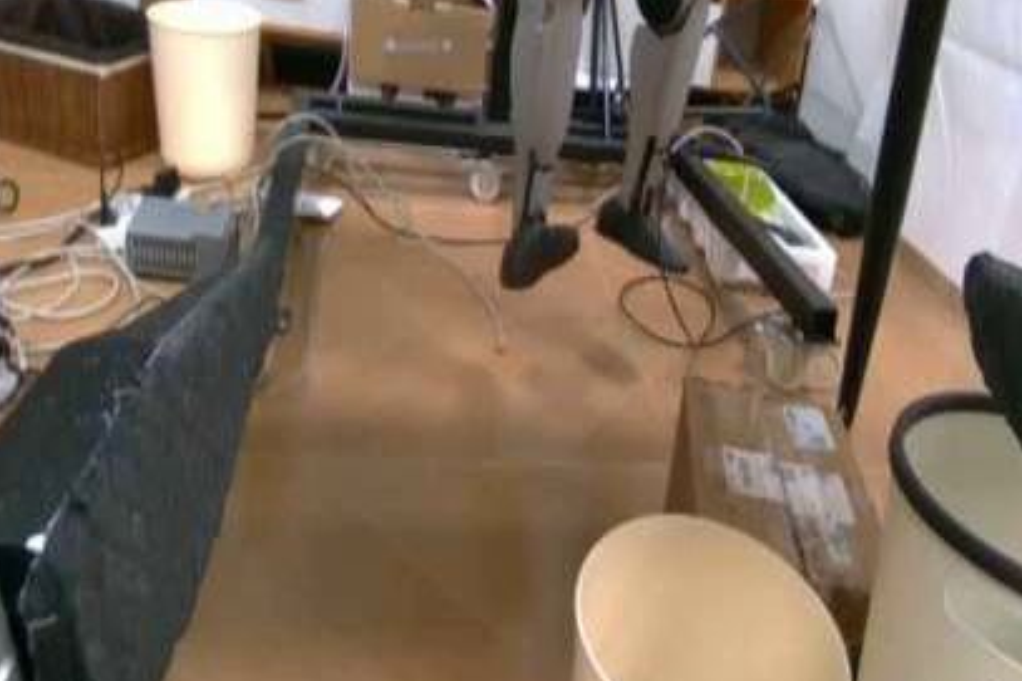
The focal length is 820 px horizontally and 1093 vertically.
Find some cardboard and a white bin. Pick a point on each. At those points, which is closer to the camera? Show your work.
Cardboard: pixel (762, 463), depth ≈ 93.1 cm
White bin: pixel (204, 41), depth ≈ 172.3 cm
Depths: 93.1 < 172.3
Closer: cardboard
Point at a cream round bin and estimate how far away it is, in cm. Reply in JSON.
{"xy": [711, 664], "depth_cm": 77.2}
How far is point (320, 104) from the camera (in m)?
1.93
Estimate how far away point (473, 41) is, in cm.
210.6
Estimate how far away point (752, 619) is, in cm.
74.7
